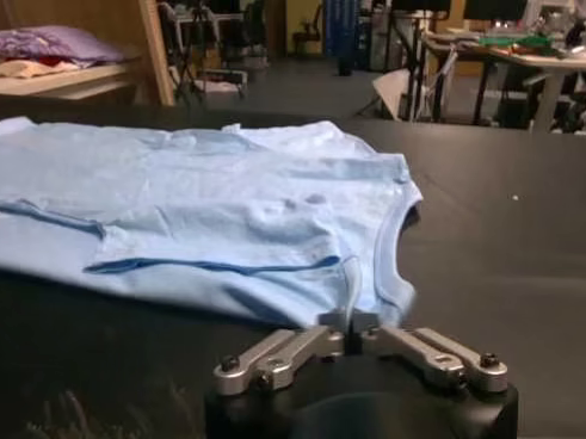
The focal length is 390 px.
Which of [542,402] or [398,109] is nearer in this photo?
[542,402]

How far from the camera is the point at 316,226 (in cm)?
29.2

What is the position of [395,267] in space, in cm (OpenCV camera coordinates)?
(7.3, 3.4, 27.2)

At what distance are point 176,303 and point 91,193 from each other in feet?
0.613

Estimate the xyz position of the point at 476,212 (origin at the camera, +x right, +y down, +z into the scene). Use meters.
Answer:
(0.163, -0.006, 0.335)

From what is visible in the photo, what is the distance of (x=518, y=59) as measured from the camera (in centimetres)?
126.9

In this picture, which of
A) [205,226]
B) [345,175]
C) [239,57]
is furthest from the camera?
[239,57]

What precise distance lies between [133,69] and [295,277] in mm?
1129

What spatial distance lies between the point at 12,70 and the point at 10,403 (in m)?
0.954

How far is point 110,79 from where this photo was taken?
1107mm

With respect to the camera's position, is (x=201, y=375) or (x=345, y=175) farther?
(x=345, y=175)

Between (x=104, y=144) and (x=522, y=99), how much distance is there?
3.631 m

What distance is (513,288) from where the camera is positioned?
0.247 metres

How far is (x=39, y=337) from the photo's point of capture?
0.233m

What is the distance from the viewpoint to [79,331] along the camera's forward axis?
23.5 centimetres

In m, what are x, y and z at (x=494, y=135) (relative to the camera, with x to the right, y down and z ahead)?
(0.277, -0.116, 0.516)

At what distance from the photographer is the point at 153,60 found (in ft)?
3.625

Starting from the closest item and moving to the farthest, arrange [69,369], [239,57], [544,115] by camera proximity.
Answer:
[69,369] < [544,115] < [239,57]

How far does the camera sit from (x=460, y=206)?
0.347m

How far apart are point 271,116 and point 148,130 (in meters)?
0.182

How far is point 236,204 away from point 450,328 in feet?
0.643

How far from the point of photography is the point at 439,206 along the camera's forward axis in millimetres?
346

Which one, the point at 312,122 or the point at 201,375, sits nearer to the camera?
the point at 201,375
